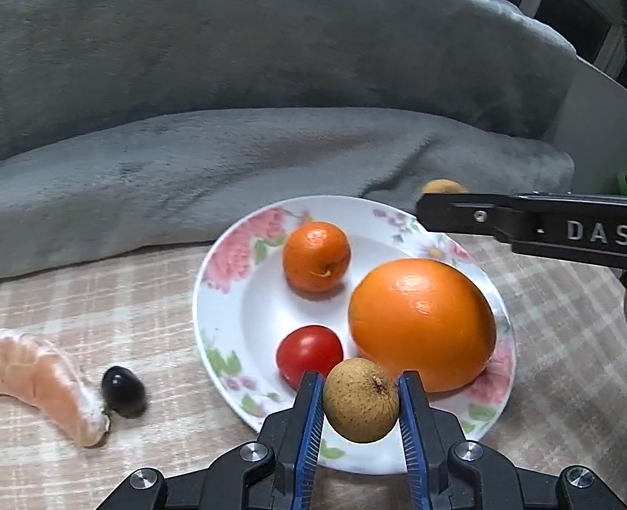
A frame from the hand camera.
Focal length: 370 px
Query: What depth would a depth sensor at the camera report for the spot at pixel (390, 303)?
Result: 0.160 m
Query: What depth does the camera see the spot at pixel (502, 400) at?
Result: 0.157 m
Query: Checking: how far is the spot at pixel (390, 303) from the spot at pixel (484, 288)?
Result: 0.092 m
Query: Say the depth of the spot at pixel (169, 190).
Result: 0.220 m
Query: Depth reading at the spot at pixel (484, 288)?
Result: 0.215 m
